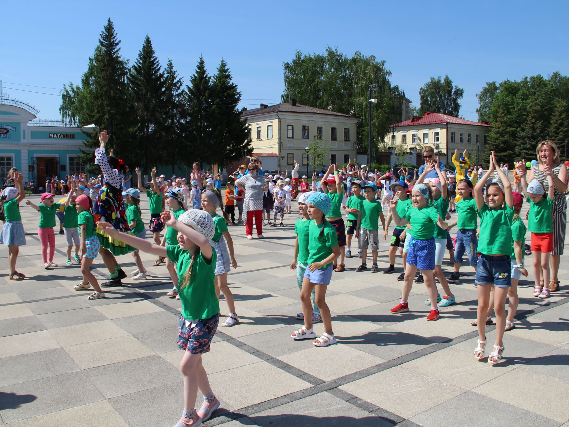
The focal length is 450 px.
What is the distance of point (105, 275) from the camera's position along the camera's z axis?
8.19m

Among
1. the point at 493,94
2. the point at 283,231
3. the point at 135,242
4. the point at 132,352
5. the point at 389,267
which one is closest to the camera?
the point at 135,242

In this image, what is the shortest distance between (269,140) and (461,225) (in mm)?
46839

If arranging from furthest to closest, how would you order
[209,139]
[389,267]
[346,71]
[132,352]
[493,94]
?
[493,94] > [346,71] > [209,139] > [389,267] > [132,352]

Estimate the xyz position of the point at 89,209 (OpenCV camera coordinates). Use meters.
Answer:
(-3.16, -0.06, 7.26)

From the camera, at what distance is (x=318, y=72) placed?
190 feet

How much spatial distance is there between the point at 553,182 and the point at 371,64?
51412 mm

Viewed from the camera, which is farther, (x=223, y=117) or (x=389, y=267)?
(x=223, y=117)

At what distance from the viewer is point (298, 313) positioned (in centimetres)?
596

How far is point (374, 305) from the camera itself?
635cm

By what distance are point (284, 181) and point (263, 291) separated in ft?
47.1

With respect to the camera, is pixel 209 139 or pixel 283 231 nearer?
pixel 283 231

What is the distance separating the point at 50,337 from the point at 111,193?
2307 mm

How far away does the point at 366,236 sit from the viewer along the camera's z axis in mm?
8425

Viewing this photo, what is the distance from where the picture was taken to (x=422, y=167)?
29.4 feet

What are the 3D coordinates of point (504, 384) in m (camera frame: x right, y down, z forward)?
(1.89, 1.46, 3.97)

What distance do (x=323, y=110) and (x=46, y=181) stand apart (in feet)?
105

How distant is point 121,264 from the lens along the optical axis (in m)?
9.28

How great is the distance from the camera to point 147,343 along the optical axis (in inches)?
196

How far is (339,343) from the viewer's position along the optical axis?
4.96m

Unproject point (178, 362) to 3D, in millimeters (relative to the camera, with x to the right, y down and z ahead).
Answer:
(-1058, 1479, 4489)

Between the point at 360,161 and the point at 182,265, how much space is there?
54897 millimetres

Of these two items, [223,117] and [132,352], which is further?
[223,117]
